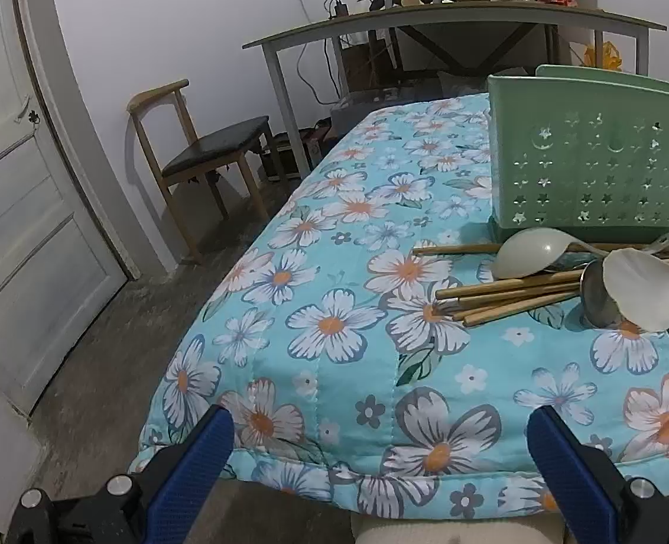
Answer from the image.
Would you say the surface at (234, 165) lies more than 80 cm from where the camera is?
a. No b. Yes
b.
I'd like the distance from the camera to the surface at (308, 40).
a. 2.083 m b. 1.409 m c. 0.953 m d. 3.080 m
c.
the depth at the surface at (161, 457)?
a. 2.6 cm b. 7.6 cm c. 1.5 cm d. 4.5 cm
b.
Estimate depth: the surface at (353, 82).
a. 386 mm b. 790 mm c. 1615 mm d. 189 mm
c.
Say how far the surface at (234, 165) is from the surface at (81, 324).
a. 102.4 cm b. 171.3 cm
a.
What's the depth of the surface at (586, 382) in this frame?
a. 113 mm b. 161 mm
b.
